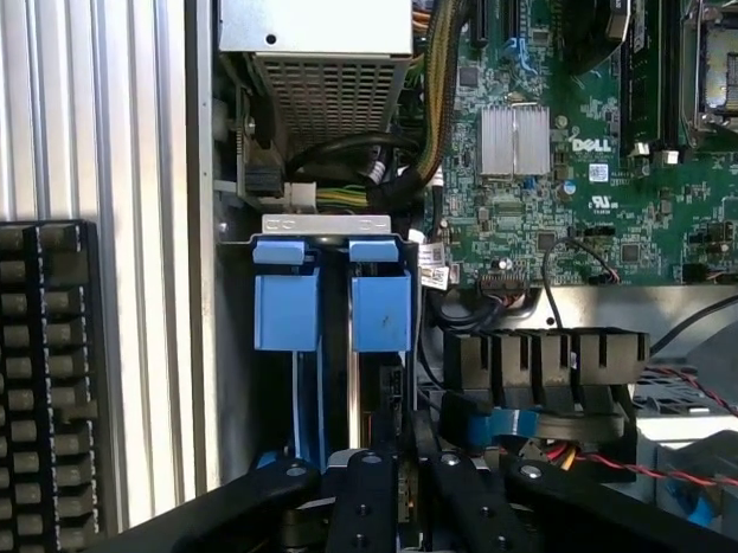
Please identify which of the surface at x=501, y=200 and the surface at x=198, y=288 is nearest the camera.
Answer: It's the surface at x=198, y=288.
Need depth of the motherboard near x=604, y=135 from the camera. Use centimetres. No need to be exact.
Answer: 31 cm or so.
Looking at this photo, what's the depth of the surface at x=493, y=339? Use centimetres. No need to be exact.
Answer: Looks like 24 cm.
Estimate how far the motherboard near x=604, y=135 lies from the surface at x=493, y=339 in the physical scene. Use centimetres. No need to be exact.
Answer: 17 cm or so.
